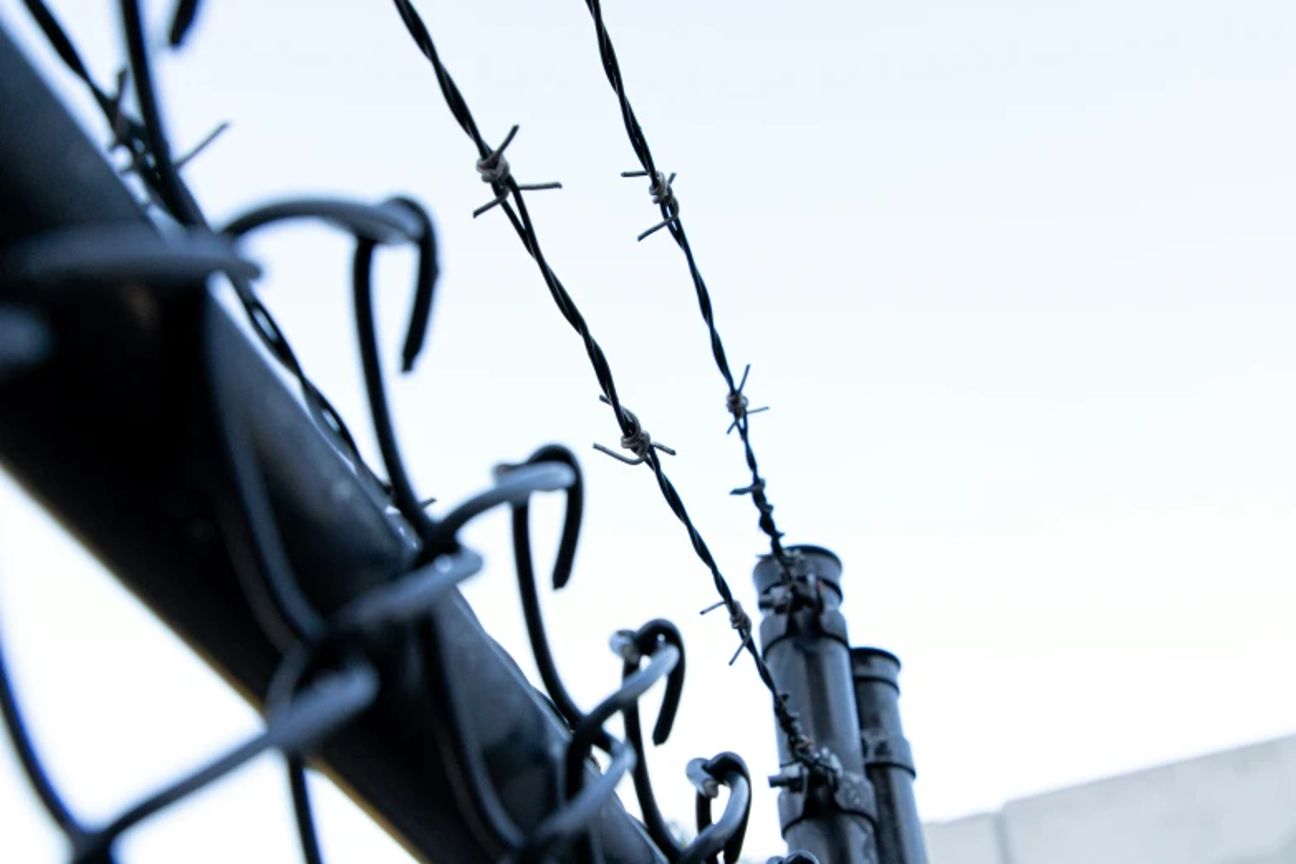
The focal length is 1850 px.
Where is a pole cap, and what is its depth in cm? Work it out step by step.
Pixel: (808, 563)
Edges: (752, 573), (840, 565)
Size in pixels = √((840 - 752)² + (573 - 565)²) = 88 px
Physical size ≈ 6.5 cm
Distance from the camera = focal length × physical size / size in pixels = 1850 × 6.5 / 88 = 136.6 cm
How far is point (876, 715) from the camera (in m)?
1.353
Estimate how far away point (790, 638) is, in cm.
133.0
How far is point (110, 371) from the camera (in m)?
0.614
